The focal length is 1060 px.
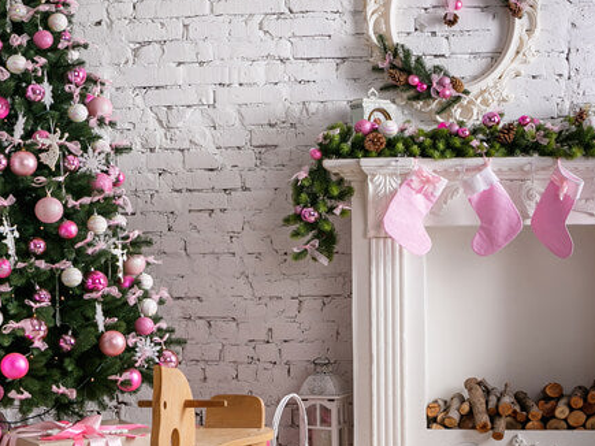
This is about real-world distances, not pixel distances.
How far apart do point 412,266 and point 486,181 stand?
0.47 metres

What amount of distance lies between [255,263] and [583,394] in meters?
1.55

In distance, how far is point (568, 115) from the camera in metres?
4.76

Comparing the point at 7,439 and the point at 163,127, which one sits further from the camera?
the point at 163,127

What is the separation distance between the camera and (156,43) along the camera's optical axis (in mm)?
4961

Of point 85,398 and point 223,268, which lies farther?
point 223,268

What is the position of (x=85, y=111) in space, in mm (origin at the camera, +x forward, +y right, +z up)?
(4178, -840, 442)

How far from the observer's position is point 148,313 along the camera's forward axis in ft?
13.6

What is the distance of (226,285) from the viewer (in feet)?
16.1

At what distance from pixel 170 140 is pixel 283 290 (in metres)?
0.88

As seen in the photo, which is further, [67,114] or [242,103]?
[242,103]

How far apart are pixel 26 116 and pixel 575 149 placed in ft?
7.25

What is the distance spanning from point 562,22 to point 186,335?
220 centimetres

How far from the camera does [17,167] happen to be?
3.99m

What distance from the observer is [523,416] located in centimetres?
455

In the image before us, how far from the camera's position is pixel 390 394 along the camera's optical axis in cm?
452

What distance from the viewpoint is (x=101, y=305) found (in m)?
4.07

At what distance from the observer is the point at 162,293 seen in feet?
14.1

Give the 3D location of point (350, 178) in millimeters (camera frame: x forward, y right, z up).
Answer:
(4571, 226, 189)

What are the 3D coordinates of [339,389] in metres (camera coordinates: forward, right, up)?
(4.73, 0.19, -0.74)

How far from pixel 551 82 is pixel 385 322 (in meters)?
1.31
